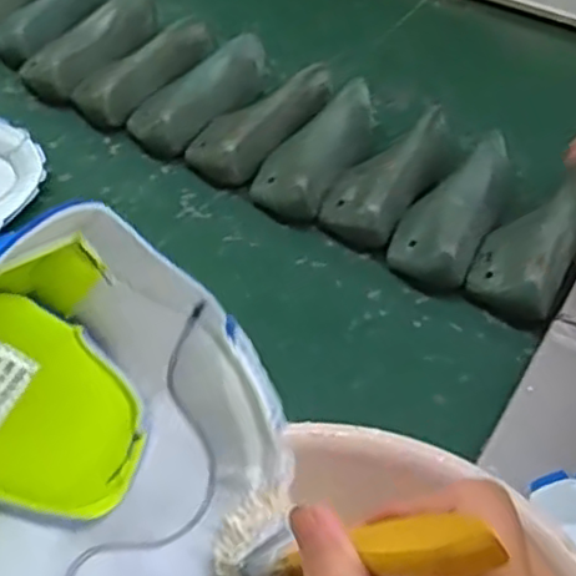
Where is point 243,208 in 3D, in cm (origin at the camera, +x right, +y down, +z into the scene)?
(-4.5, -8.0, 80.7)

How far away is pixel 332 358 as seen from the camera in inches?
26.80

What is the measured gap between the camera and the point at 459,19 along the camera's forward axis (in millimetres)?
1066

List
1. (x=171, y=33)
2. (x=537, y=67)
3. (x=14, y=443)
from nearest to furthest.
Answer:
(x=14, y=443) < (x=171, y=33) < (x=537, y=67)

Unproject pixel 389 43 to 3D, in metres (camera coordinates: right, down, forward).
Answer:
(0.129, -0.312, 1.021)

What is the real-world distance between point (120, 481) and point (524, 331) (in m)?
0.480

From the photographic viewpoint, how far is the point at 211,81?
872mm

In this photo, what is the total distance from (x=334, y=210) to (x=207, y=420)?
1.547 ft

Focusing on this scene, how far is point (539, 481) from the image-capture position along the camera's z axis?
0.550m

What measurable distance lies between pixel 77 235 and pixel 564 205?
53.5 centimetres

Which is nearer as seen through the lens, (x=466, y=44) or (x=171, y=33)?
(x=171, y=33)

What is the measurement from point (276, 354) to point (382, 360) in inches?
3.56

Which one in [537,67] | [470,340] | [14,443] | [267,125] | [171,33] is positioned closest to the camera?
[14,443]

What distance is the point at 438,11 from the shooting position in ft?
3.521

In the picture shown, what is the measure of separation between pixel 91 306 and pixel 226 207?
510mm

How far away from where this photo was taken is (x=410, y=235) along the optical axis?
75.2 centimetres

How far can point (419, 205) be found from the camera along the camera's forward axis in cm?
77.7

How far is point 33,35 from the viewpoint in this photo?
944 millimetres

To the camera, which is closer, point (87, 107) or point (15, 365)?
point (15, 365)

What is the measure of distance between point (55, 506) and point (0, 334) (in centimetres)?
6.7

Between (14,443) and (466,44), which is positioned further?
(466,44)

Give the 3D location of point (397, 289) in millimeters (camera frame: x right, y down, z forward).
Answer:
(101, 2, 737)

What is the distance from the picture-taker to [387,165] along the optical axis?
0.781 meters
